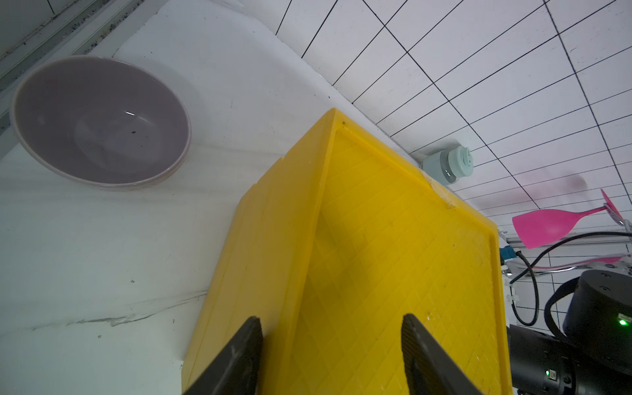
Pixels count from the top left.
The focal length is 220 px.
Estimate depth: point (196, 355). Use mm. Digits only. 192
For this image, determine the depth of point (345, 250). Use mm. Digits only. 114
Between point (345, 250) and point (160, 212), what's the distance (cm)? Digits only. 24.1
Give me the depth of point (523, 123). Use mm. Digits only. 438
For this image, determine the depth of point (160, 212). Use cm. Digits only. 25.0
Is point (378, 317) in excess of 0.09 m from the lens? Yes.
